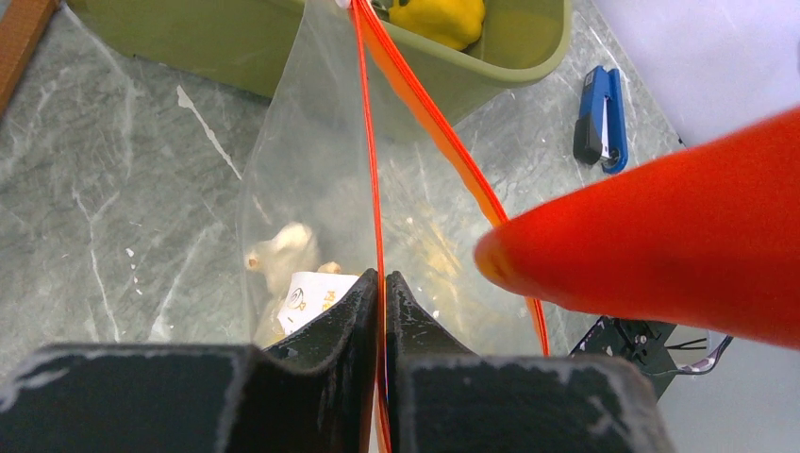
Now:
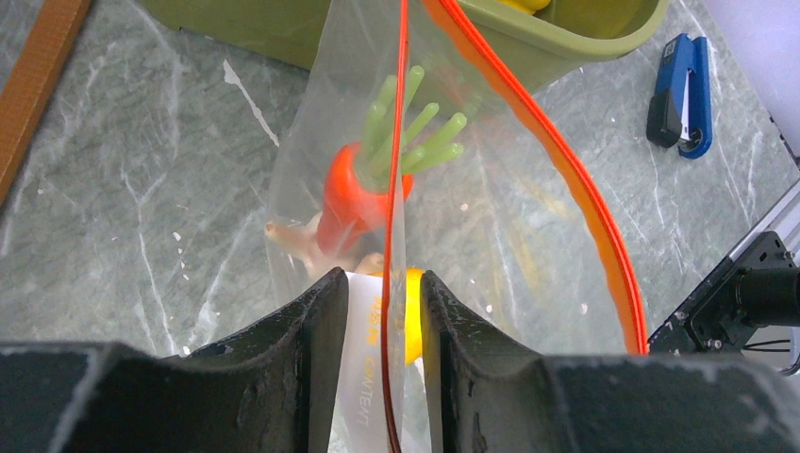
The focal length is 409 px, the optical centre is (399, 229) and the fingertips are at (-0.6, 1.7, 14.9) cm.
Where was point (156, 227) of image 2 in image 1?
[108, 244]
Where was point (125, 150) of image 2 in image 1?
[77, 170]
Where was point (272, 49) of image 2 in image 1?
[224, 76]
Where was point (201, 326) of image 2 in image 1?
[154, 339]
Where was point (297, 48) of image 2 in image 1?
[249, 75]
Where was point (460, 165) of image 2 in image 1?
[405, 182]
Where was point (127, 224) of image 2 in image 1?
[78, 241]
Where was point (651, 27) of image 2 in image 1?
[558, 57]
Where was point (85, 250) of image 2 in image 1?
[33, 268]
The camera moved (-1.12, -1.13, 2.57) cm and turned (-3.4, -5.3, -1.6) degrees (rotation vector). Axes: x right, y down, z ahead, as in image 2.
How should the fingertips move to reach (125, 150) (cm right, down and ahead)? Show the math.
Match in image 1: (77, 170)
Lens distortion: small
With the camera's turn undone = (77, 170) rotated by (3.4, 5.3, 1.6) degrees = (133, 142)
Parallax in x = 133 − 125 = 8 px, too small to triangulate
Depth by eye ≈ 29.2 cm
Right of the camera ≈ -19.8 cm
Down from the camera ≈ -5.7 cm
Offset = (right, down, depth) − fingertips = (-19.8, -5.7, 29.2) − (-0.6, 1.7, 14.9) = (-19.2, -7.4, 14.3) cm
If I closed now, would that point be between the fingertips? no
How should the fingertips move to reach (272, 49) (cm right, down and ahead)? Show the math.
Match in image 1: (224, 76)
Lens distortion: small
With the camera's turn undone = (224, 76) rotated by (3.4, 5.3, 1.6) degrees = (268, 49)
Parallax in x = 268 − 272 = -4 px, too small to triangulate
Depth by eye ≈ 31.3 cm
Right of the camera = (x − centre x) × depth / focal length = (272 − 399) × 31.3 / 409 = -9.7 cm
Down from the camera = (y − centre y) × depth / focal length = (49 − 229) × 31.3 / 409 = -13.8 cm
Offset = (right, down, depth) − fingertips = (-9.7, -13.8, 31.3) − (-0.6, 1.7, 14.9) = (-9.1, -15.5, 16.4) cm
If I closed now, would that point be between the fingertips? no
